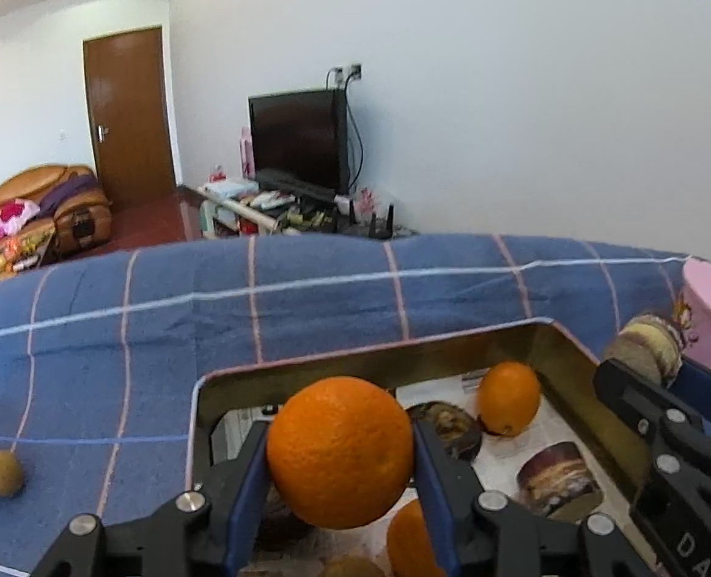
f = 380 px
**Estimate the camera's range to pixel (152,481).**
around 15.0 cm

**Estimate the camera's range to pixel (272,201).**
around 169.9 cm

**Estimate the camera's range to pixel (535,159).**
around 94.7 cm

**Estimate the camera's range to pixel (559,208).**
around 93.2 cm

**Estimate the camera's range to pixel (93,333).**
around 20.5 cm

**Estimate the camera's range to pixel (238,482).**
around 7.6 cm

